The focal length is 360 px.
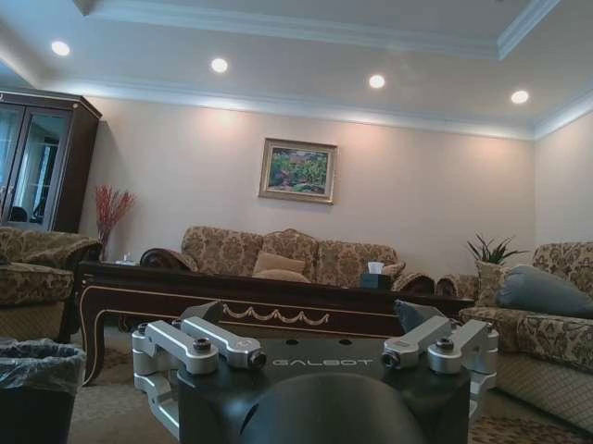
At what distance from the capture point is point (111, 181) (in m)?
3.793

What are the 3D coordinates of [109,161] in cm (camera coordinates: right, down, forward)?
(-193.0, -67.8, 383.0)

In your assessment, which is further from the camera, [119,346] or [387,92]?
[387,92]

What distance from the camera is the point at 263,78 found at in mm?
3687

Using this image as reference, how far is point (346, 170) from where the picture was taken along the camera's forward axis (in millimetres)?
3900

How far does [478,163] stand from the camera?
396.3 centimetres

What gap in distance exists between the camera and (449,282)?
2.552 metres

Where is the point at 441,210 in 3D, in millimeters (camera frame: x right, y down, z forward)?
(1595, -157, 3855)

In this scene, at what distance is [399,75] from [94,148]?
10.545 ft

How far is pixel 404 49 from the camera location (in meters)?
3.045

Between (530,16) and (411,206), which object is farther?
(411,206)

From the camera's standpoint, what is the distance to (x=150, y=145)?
3.876 m

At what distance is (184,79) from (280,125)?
3.687 ft

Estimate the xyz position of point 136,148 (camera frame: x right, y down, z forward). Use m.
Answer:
(-1.658, -0.823, 3.866)

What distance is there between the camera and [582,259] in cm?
222.9

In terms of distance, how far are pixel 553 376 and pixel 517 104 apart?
310.9cm

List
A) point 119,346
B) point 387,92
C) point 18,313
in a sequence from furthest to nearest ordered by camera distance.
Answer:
point 387,92
point 119,346
point 18,313

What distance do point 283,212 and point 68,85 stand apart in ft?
9.041

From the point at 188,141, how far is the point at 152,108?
55.5 centimetres

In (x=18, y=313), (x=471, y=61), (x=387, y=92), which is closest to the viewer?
(x=18, y=313)

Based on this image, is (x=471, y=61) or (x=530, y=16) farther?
(x=471, y=61)

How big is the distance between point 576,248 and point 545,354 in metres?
1.100

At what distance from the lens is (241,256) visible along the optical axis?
133.41 inches
